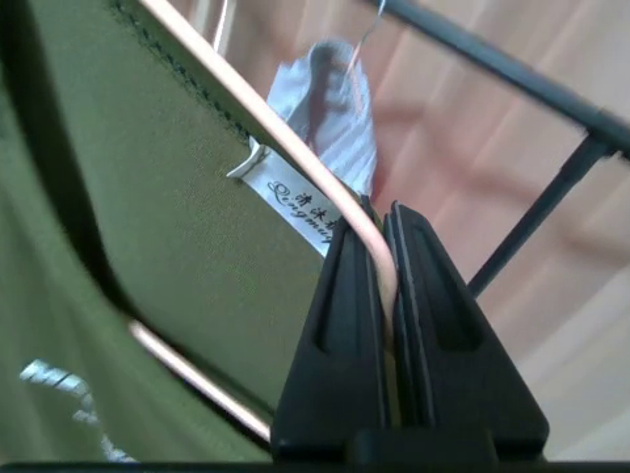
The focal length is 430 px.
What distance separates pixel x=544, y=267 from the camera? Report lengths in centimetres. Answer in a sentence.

From where the picture was taken, pixel x=544, y=267 is about 68.1 cm away.

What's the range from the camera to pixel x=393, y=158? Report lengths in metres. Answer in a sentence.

In camera coordinates, pixel x=393, y=158 has a depth of 0.700 m.

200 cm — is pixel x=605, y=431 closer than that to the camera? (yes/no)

yes

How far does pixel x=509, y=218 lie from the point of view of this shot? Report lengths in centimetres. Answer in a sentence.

The z-distance from the camera to pixel x=509, y=218 is 65.9 cm.

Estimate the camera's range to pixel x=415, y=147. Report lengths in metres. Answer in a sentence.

The distance from the camera to pixel x=415, y=147 is 0.673 m.

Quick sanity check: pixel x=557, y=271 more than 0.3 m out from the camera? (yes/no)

yes

